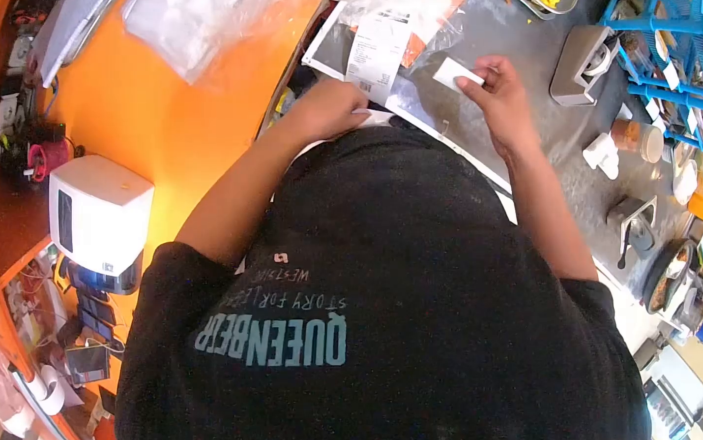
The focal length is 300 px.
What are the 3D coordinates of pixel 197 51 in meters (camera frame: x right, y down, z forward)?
(-0.286, -0.301, 0.434)

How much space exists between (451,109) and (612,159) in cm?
46.9

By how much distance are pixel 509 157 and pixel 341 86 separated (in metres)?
0.244

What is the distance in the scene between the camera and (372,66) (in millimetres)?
429

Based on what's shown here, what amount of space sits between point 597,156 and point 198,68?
0.889 meters

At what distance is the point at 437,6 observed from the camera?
362 mm

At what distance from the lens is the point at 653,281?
2.367ft

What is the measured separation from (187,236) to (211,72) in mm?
322

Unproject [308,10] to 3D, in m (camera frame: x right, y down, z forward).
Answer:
(-0.085, -0.364, 0.433)

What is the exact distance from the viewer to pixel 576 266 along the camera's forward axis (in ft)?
0.980

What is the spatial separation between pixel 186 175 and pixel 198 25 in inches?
11.52

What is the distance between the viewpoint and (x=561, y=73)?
0.473 metres

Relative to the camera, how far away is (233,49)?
0.446 m

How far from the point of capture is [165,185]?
0.546 metres

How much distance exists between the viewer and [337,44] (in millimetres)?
455

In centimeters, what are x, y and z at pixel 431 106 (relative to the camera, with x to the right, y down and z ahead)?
(14.2, -20.9, 51.2)

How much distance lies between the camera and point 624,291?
2.214 meters
